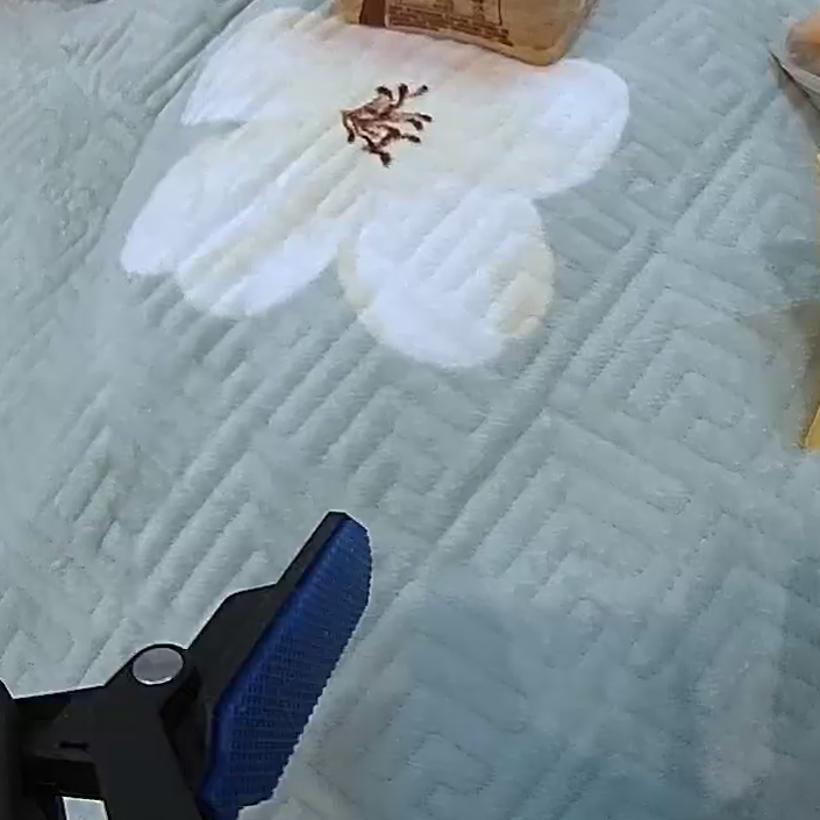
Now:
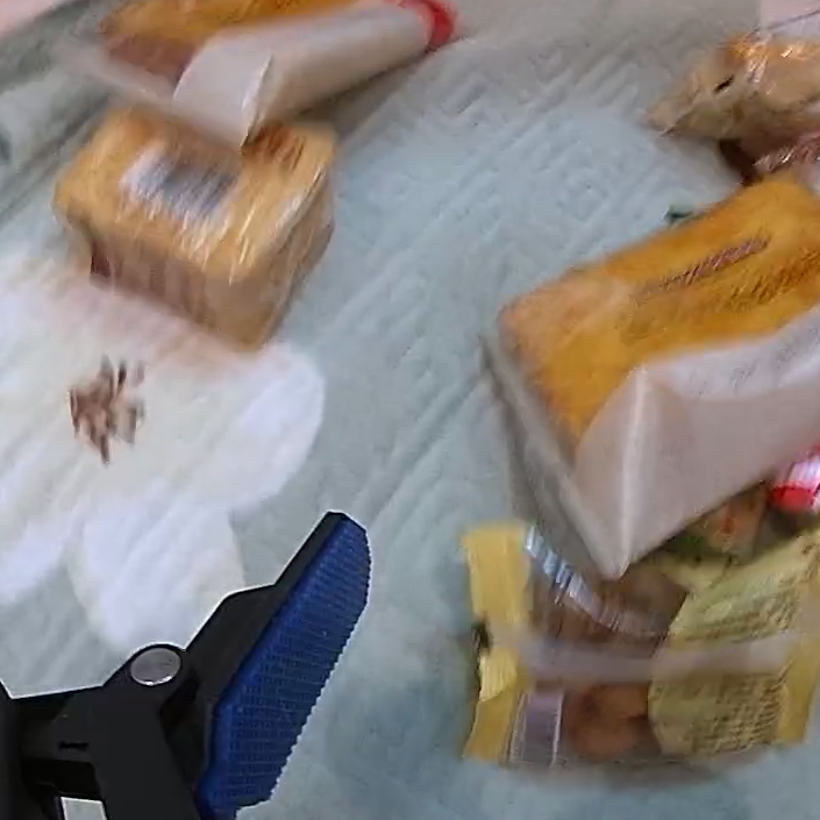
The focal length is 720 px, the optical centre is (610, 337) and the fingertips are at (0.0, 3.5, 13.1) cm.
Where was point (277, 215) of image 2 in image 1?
out of view
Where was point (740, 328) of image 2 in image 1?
out of view
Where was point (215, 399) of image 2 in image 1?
[511, 103]
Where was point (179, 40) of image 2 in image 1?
out of view
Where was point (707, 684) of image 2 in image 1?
out of view
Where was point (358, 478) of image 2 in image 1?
[672, 168]
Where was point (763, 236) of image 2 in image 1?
out of view
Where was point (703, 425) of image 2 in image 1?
out of view
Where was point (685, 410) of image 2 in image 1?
out of view
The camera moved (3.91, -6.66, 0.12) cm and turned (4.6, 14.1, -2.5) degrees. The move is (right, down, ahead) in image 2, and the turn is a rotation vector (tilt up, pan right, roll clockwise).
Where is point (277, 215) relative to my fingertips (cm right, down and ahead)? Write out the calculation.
Match in image 1: out of view, so can't triangulate
Depth by eye ≈ 16.8 cm
Right of the camera ≈ -8.5 cm
Down from the camera ≈ -3.1 cm
Offset = (right, down, depth) - fingertips = (-8.5, -3.1, 16.8) - (0.0, 3.5, 13.1) = (-8.5, -6.6, 3.7) cm
Between the fingers? no
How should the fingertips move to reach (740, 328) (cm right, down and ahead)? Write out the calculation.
Match in image 1: out of view, so can't triangulate
Depth by eye ≈ 17.0 cm
Right of the camera = (x - centre x) × depth / focal length = (740 - 610) × 17.0 / 720 = 3.1 cm
Down from the camera = (y - centre y) × depth / focal length = (328 - 337) × 17.0 / 720 = -0.2 cm
Offset = (right, down, depth) - fingertips = (3.1, -0.2, 17.0) - (0.0, 3.5, 13.1) = (3.1, -3.7, 3.9) cm
Between the fingers? no
